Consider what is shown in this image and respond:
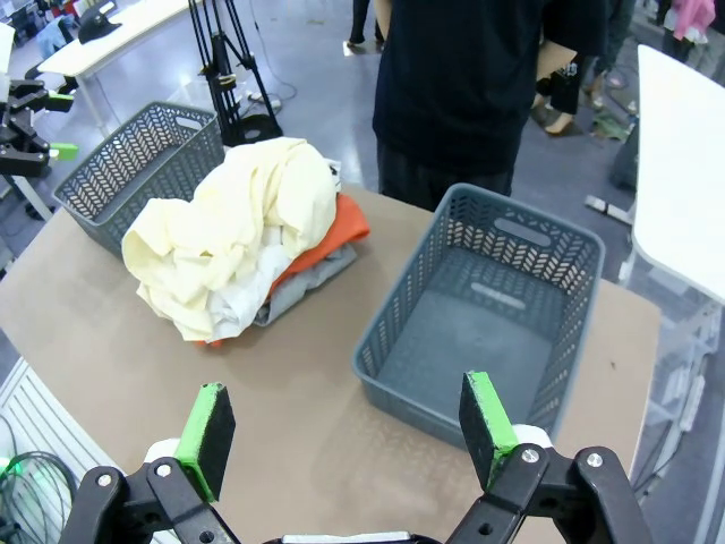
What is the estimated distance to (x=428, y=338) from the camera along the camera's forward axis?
21.79 inches

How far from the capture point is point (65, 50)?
1508mm

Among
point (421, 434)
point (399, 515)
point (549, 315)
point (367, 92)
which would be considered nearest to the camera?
point (399, 515)

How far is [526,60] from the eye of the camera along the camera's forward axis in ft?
2.039

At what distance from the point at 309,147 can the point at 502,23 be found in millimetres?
382

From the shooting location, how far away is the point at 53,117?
2.848 m

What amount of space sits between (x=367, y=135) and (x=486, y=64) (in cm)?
161.1

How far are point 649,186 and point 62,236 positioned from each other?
1.250m

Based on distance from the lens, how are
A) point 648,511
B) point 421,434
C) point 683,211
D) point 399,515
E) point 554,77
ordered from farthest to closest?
1. point 554,77
2. point 648,511
3. point 683,211
4. point 421,434
5. point 399,515

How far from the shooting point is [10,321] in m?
0.610

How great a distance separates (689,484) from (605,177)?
1.597m

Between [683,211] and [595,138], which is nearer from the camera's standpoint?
[683,211]

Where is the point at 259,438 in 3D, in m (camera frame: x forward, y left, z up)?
(0.493, 0.131, -0.199)

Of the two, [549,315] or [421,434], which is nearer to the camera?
[421,434]

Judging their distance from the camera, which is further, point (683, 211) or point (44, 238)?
point (44, 238)

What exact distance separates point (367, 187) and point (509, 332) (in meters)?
1.491

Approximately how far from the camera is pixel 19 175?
0.319 meters

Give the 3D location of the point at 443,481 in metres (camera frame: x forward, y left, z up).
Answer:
(0.452, -0.097, -0.239)

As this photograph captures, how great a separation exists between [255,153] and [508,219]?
36.4cm

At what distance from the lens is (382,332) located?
0.480m

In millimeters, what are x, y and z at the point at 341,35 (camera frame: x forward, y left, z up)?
(2939, 171, 1987)

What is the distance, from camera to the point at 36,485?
1.853 ft

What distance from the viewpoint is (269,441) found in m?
0.490
